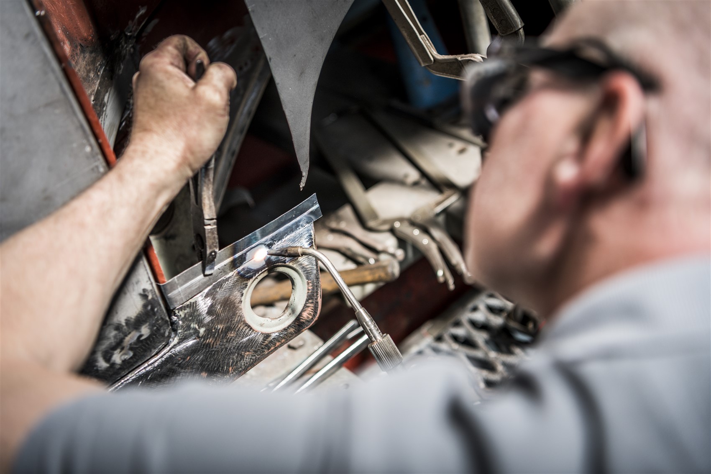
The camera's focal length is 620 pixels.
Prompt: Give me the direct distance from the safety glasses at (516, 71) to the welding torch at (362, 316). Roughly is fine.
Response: 322 mm

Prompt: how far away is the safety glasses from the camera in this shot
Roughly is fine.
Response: 507 mm

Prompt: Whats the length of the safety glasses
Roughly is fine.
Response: 157 mm

